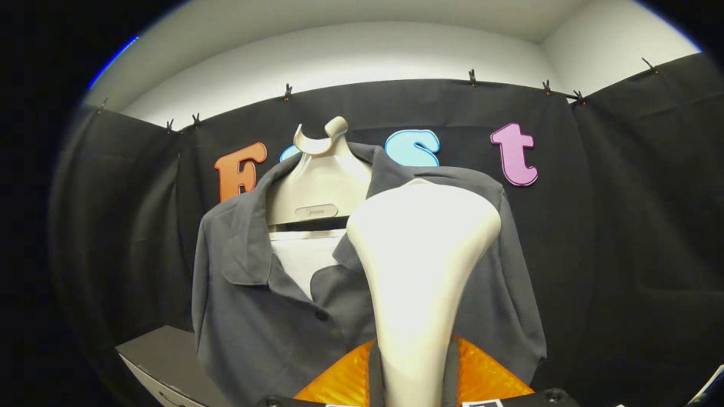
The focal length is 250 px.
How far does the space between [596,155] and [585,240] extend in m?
0.473

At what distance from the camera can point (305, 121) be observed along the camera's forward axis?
100.0 centimetres

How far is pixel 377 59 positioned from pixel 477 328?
1.756 m

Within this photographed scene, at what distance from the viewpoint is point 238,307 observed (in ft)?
0.831

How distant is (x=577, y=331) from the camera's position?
0.660m

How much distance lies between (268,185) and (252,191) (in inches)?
0.92

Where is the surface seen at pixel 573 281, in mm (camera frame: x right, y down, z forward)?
(902, 373, 725)

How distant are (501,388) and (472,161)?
0.935 meters

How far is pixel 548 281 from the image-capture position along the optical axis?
0.755 m

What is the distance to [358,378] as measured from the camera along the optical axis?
0.083 meters

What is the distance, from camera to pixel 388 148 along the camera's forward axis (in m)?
0.919

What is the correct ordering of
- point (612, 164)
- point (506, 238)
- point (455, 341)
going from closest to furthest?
point (455, 341) < point (506, 238) < point (612, 164)

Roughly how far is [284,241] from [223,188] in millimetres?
944

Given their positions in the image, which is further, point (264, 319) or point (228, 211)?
point (228, 211)

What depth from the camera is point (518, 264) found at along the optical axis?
193 mm

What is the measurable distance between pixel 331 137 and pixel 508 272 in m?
0.265

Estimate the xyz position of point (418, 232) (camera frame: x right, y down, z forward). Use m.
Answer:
(0.031, 0.018, 0.132)

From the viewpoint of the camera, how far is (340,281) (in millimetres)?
231

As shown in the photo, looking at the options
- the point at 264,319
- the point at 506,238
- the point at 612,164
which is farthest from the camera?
the point at 612,164

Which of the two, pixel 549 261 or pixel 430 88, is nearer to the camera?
pixel 549 261

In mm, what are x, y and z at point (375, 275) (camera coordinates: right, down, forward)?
(7, 45, 131)

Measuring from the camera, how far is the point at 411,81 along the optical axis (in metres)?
0.967

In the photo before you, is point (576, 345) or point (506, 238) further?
point (576, 345)
